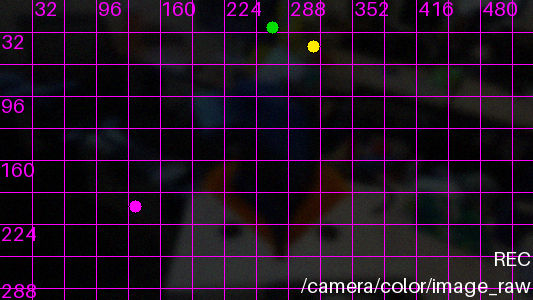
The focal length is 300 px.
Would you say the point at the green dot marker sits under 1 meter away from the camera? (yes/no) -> No.
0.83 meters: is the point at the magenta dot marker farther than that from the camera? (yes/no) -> No.
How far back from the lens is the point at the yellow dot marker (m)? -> 2.31
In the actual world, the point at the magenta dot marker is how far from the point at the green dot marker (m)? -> 1.60
